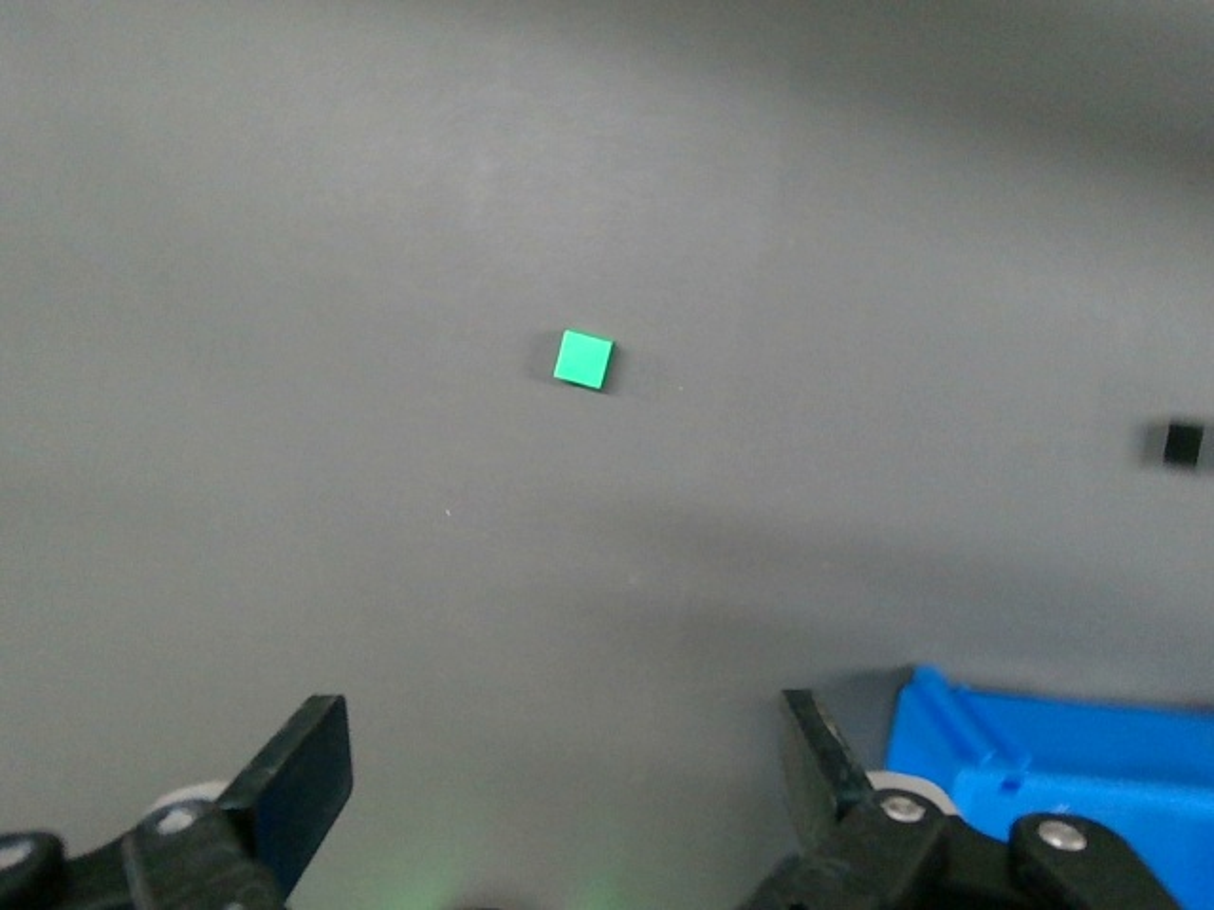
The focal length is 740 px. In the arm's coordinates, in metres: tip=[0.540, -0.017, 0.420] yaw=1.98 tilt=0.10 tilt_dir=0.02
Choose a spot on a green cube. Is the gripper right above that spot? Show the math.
Green cube: at (585, 359)
Spot straight below the gripper: (620, 446)
Offset right in the image ≈ -0.023 m
Offset up in the image ≈ 0.070 m
Image right, in the arm's axes = (cos(yaw), sin(yaw)) = (cos(1.98), sin(1.98)) = (-0.398, 0.917)
Image up, in the arm's axes = (-sin(yaw), cos(yaw)) = (-0.917, -0.398)
Move = offset right × image right + offset up × image up = -0.023 × (-0.398, 0.917) + 0.070 × (-0.917, -0.398) = (-0.055, -0.049) m
New position = tip + move = (0.540, -0.017) + (-0.055, -0.049) = (0.485, -0.066) m
Distance to move = √((-0.055)² + (-0.049)²) = 0.074 m
Lined up (within 0.02 m)? 0.074 ≥ 0.02, so no
